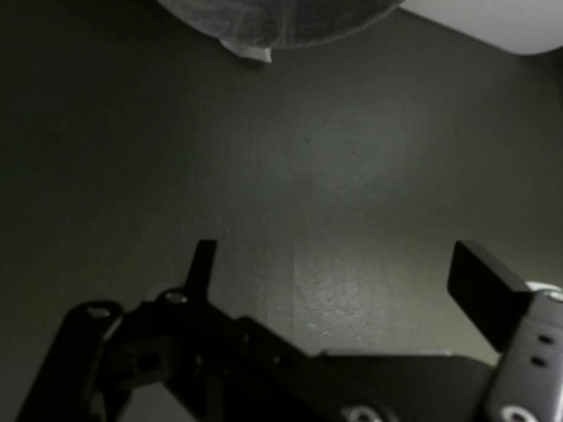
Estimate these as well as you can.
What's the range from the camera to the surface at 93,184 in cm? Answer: 47.2 cm.
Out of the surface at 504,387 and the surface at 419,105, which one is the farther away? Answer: The surface at 419,105.
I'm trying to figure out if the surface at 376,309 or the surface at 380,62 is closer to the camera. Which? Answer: The surface at 376,309.
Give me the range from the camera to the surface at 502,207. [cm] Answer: 79.2 cm.
